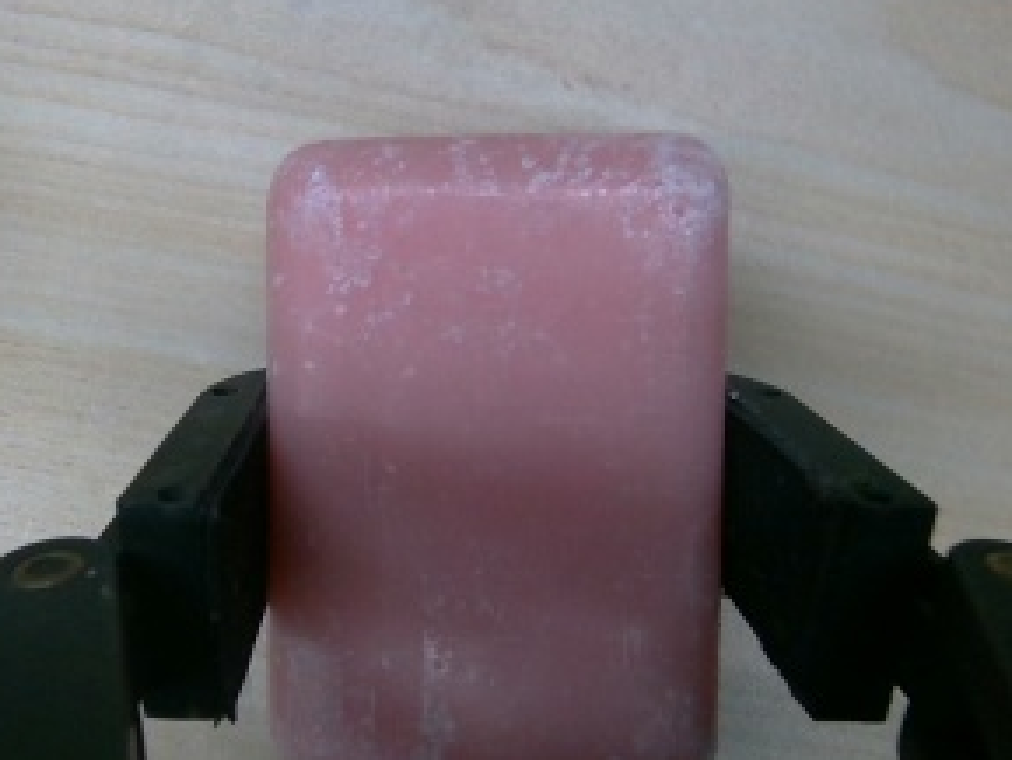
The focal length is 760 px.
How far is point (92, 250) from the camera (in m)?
0.116
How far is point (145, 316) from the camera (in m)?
0.116
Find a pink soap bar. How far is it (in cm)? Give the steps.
Pixel: (498, 264)
Edges: (274, 465), (719, 465)
Size in pixels = 719 − 274 = 445 px
Real size ≈ 4.8 cm
Depth = focal length × real size ÷ size in pixels = 760 × 4.8 ÷ 445 = 8.2 cm
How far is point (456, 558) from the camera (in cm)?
8.2
